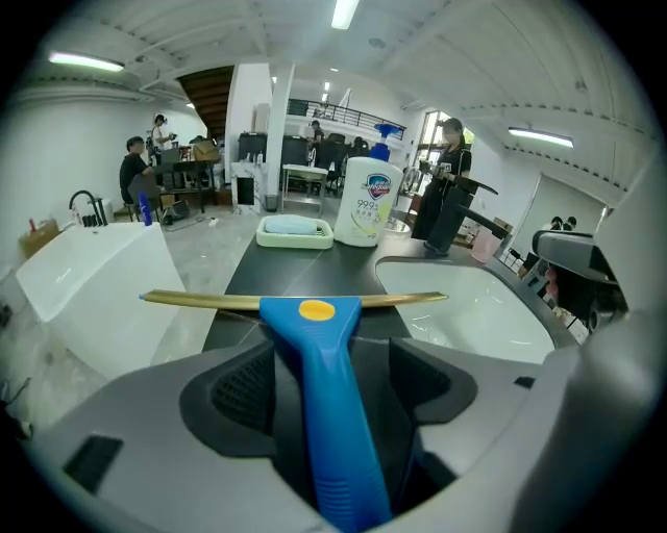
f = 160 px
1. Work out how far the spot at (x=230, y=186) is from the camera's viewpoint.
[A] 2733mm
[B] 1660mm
[A]
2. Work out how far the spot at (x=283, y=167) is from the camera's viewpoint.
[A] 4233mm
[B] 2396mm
[B]
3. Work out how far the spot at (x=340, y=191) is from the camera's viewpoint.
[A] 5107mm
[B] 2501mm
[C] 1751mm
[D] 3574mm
[D]
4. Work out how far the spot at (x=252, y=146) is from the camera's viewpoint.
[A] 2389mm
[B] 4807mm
[A]
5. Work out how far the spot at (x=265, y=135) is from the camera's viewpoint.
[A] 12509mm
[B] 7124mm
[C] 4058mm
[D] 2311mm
[D]
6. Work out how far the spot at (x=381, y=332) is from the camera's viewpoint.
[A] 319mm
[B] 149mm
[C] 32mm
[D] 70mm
[B]
